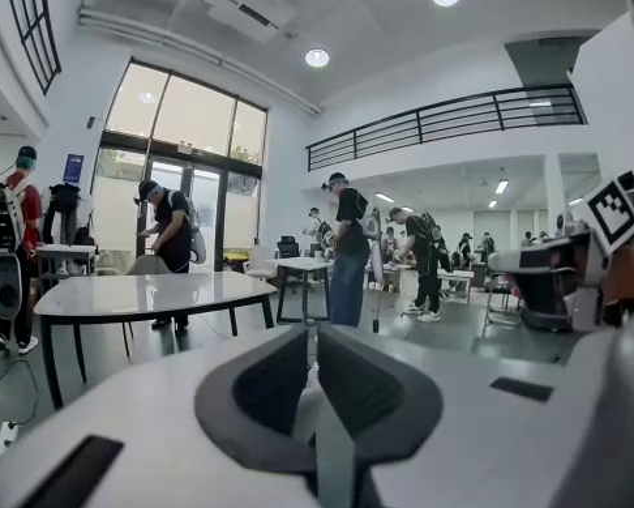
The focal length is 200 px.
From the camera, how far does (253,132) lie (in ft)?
14.535

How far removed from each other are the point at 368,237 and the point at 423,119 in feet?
11.252

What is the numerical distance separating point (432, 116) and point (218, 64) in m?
4.852

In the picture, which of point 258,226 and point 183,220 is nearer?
point 183,220

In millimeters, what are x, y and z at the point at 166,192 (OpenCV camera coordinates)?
(-1567, -600, 1664)

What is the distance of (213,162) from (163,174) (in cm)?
110.3

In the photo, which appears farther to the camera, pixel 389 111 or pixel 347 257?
pixel 389 111

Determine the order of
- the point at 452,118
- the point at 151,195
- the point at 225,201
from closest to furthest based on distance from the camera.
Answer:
the point at 151,195, the point at 452,118, the point at 225,201

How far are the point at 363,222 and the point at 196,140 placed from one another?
4.070 metres

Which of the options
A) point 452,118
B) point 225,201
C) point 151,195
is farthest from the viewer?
point 225,201

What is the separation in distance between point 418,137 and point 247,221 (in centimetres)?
433.8

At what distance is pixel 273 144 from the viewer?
179.92 inches

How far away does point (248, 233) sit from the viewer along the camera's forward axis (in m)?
4.714

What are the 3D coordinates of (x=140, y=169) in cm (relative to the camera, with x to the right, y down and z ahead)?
(-337.6, -152.0, 272.9)

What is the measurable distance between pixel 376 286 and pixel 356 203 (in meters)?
2.924

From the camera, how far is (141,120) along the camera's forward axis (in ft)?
8.157

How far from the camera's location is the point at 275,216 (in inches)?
190.65

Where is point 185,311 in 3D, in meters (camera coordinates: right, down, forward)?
(-0.553, 0.259, 0.741)

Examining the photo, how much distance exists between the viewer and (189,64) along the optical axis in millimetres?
2624

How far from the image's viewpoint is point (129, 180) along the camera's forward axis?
263.4 cm

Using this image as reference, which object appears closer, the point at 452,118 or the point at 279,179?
the point at 452,118

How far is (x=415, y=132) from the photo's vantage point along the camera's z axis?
3388 millimetres

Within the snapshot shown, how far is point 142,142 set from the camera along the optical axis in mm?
2615
